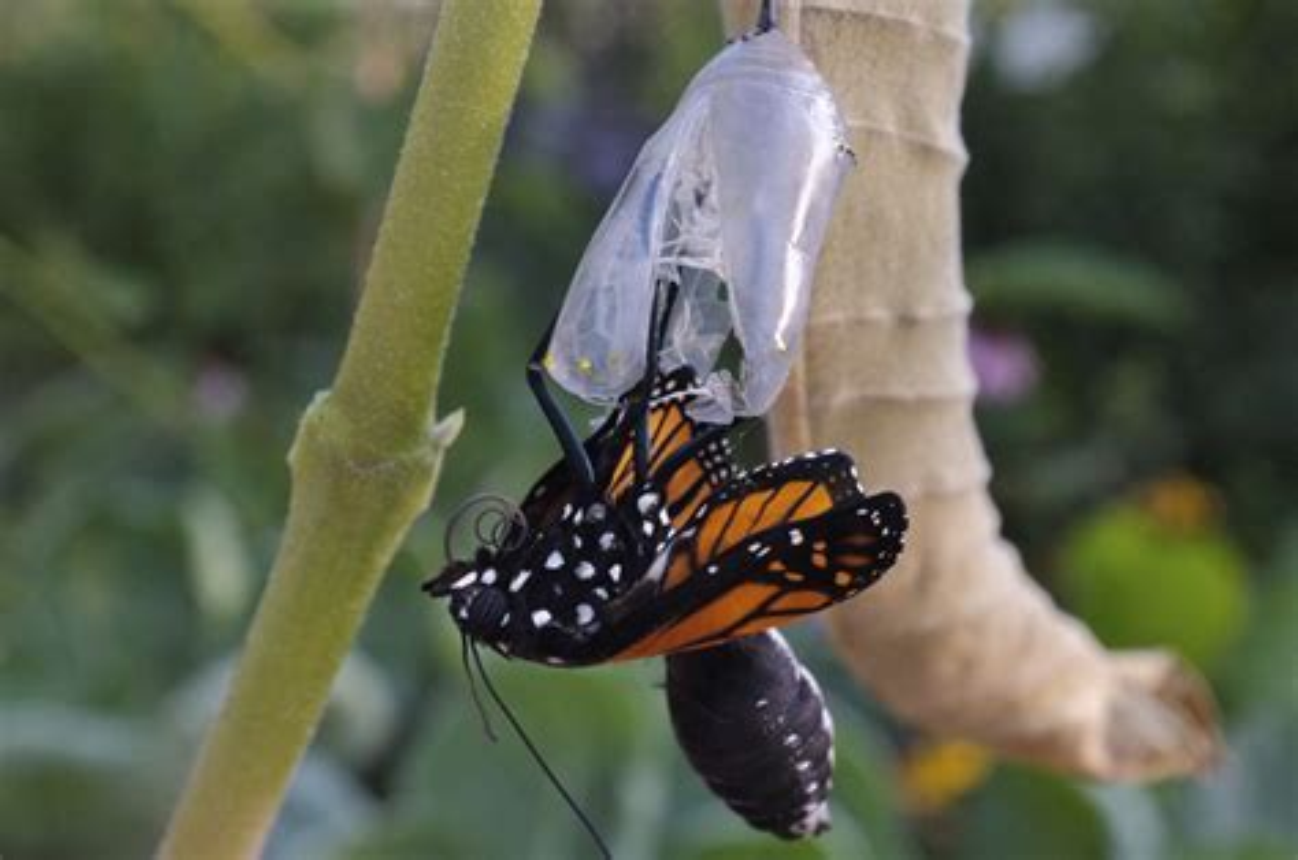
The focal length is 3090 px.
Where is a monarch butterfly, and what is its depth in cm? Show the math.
Location: (688, 584)
Endpoints: (535, 376), (831, 721)
Span in pixels = sqrt((831 - 535)**2 + (721 - 376)**2) = 455 px
Physical span ~ 2.9 cm
Depth = focal length * physical span / span in pixels = 3090 * 2.9 / 455 = 19.7 cm
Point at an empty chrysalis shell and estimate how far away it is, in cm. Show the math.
Location: (713, 234)
Endpoints: (612, 401), (803, 56)
Span in pixels = sqrt((803 - 612)**2 + (401 - 56)**2) = 394 px
Physical span ~ 2.5 cm
Depth = focal length * physical span / span in pixels = 3090 * 2.5 / 394 = 19.6 cm
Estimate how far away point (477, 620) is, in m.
0.199
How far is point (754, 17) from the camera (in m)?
0.189
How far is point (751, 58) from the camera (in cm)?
18.8
